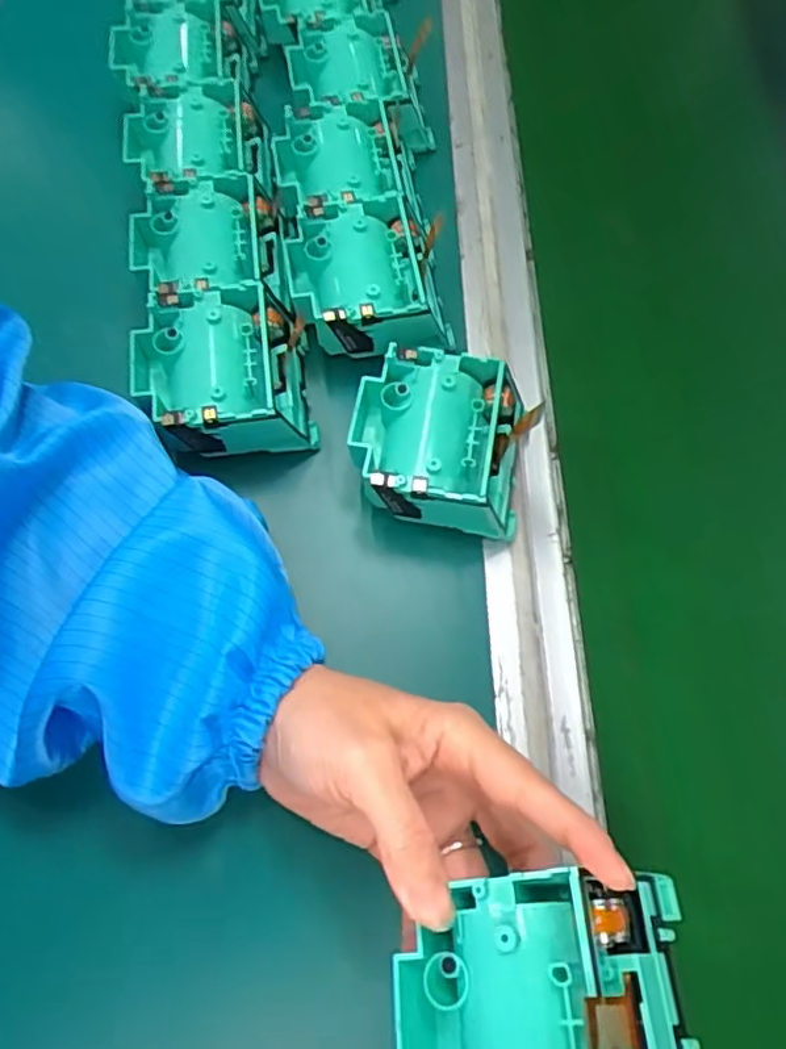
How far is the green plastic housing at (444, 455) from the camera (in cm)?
34.5
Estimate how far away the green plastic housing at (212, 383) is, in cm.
35.8
